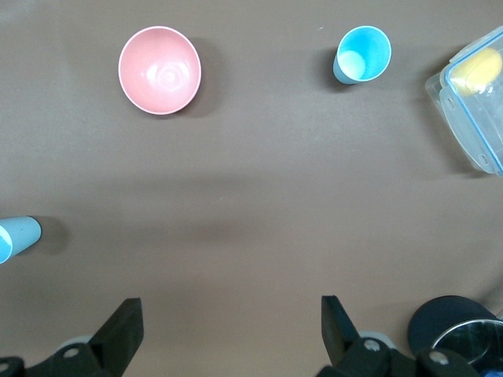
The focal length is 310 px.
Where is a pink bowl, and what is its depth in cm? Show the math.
Location: (159, 64)
Opposite edges: (159, 26), (159, 114)
Span in pixels = 114 − 26 = 88 px
Actual span ≈ 13.6 cm
Depth = focal length × actual span / span in pixels = 310 × 13.6 / 88 = 47.9 cm
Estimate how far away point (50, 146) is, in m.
0.56
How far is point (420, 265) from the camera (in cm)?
56.1
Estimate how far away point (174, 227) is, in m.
0.57
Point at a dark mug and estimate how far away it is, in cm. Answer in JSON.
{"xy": [454, 323], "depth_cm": 49.6}
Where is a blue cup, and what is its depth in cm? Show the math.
Location: (364, 51)
Opposite edges: (362, 26), (362, 82)
Span in pixels = 82 − 26 = 56 px
Actual span ≈ 8.9 cm
Depth = focal length × actual span / span in pixels = 310 × 8.9 / 56 = 49.3 cm
